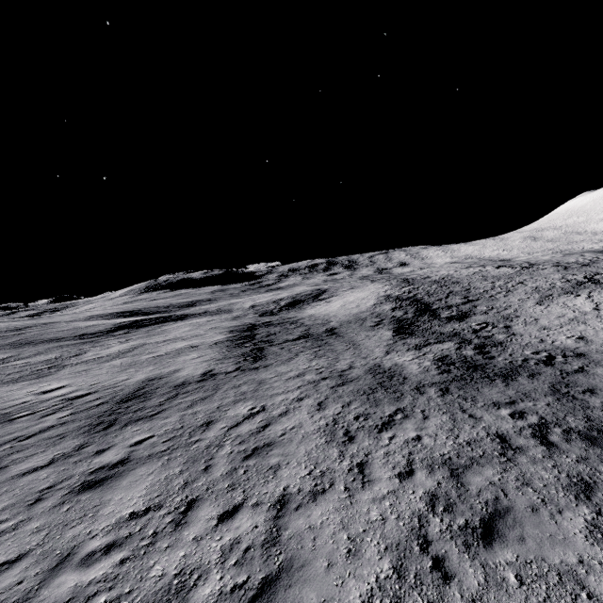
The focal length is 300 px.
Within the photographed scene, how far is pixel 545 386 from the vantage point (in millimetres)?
11680

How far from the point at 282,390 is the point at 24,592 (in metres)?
9.20

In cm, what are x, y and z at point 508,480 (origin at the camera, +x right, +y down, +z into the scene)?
(462, 399, 673)

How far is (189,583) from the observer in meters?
5.01

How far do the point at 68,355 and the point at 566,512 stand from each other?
1249 inches

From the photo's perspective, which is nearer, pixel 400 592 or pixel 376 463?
pixel 400 592

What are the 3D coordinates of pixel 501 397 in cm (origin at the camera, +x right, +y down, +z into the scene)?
(729, 348, 1098)

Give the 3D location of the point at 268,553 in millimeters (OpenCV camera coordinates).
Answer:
(-585, 4536, 5426)

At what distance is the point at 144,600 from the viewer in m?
4.80

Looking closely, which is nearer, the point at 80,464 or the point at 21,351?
the point at 80,464

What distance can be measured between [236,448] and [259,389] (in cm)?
476

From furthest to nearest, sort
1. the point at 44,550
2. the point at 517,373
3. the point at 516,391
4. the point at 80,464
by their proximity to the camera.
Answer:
the point at 517,373 → the point at 516,391 → the point at 80,464 → the point at 44,550

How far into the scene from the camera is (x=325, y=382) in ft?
45.4

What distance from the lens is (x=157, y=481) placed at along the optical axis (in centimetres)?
784

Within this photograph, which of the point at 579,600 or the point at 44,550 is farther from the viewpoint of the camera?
the point at 44,550

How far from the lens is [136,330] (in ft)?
122

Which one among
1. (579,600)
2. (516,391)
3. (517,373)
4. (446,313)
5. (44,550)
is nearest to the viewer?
(579,600)

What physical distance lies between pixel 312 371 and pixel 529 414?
29.7 ft

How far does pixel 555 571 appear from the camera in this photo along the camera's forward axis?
4688 millimetres

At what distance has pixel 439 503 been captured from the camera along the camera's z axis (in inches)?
245

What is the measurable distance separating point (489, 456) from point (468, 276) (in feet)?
152

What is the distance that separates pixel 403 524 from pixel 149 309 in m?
82.0

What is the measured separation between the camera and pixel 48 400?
49.6ft
